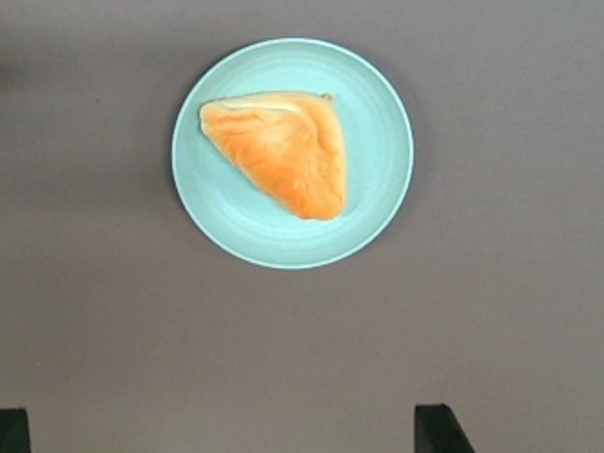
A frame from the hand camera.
Input: Q: Based on the wrist camera image, which vertical direction must the end effector shift to point directly at the plate at (383, 109)?
Output: up
Input: Relative to the hand, does the plate at (383, 109) fall on the left or right?
Output: right
Input: What's the camera's distance to the plate at (383, 109)?
Output: about 575 mm
